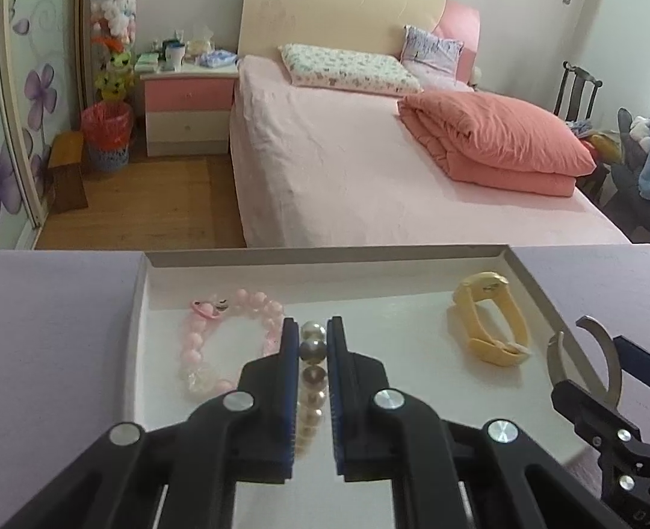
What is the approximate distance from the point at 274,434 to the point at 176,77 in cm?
177.1

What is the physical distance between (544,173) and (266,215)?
1.025 metres

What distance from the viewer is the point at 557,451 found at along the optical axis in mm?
213

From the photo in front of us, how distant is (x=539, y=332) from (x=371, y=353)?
16.5 cm

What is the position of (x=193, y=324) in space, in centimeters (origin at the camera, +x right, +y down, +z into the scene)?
(-8.7, 4.1, 23.4)

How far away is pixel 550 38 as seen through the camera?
2.116 metres

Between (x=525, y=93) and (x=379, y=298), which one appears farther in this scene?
(x=525, y=93)

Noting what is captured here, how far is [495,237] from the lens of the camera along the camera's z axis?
0.981 meters

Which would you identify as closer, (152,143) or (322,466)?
(322,466)

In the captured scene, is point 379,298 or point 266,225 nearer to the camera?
point 379,298

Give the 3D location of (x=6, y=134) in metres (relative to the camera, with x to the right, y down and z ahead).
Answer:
(-1.115, -0.434, 0.873)

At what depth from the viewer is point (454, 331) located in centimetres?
28.6

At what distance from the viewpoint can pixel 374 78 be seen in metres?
1.566

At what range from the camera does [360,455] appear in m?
0.065

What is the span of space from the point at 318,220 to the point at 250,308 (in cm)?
62.4

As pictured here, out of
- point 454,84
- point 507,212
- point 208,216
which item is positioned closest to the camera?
point 507,212

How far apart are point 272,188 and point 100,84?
1288 mm

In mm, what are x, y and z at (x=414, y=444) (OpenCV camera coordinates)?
(17, 34, 62)

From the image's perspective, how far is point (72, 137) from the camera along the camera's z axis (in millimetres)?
1316

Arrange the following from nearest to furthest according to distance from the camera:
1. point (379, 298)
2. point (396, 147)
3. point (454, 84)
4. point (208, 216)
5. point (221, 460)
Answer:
1. point (221, 460)
2. point (379, 298)
3. point (396, 147)
4. point (208, 216)
5. point (454, 84)

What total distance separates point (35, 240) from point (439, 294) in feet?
4.950

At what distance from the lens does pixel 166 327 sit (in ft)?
0.768

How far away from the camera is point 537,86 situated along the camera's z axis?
2.417 metres
